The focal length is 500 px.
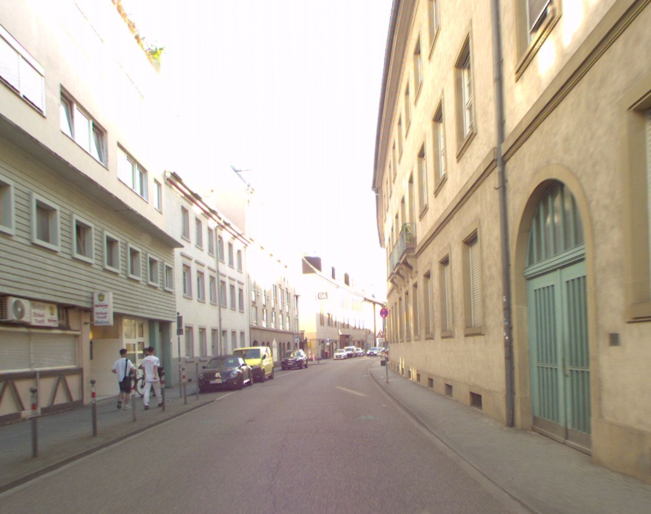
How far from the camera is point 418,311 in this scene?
20256 mm

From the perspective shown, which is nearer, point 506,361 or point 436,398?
point 506,361

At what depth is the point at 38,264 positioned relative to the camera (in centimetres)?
1204

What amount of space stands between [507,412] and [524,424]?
55cm

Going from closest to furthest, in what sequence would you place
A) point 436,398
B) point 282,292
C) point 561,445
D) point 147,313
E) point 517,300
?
point 561,445 → point 517,300 → point 436,398 → point 147,313 → point 282,292

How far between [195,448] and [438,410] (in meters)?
5.64

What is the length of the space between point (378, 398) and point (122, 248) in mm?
10097

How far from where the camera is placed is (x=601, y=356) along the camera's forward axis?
235 inches

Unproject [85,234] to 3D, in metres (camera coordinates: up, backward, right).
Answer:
(0.58, -14.65, -7.00)

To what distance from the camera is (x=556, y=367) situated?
767cm

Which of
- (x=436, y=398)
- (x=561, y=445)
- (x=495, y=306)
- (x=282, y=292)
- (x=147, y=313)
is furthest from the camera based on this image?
(x=282, y=292)

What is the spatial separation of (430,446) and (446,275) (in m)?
8.11

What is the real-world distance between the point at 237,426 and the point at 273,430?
111 cm

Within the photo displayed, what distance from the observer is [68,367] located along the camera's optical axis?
13.6 m

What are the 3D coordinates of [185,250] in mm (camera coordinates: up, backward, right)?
(225, -25525, -7118)

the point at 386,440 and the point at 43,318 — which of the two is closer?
the point at 386,440

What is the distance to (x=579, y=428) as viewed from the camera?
6.80 meters

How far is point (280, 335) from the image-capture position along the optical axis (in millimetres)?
48527

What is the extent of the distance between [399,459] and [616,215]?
3947mm

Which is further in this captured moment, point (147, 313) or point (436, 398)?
point (147, 313)

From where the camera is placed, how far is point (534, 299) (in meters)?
8.64

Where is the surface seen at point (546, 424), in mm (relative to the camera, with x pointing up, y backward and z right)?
(-2724, -7913, 3653)

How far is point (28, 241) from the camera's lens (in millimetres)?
11754
